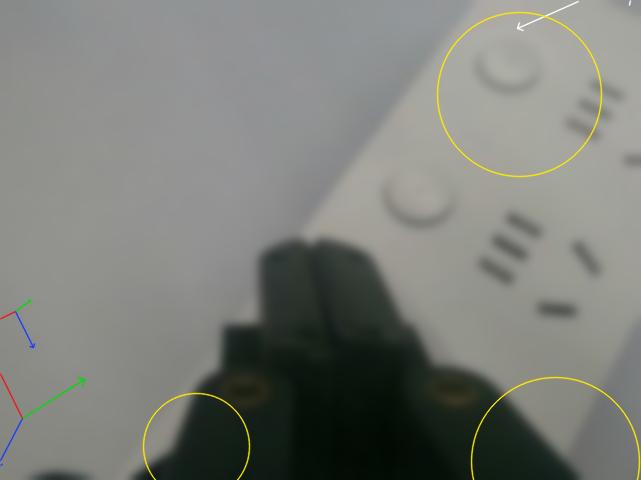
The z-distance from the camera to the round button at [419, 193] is 0.14 meters.
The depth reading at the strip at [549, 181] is 0.14 meters.
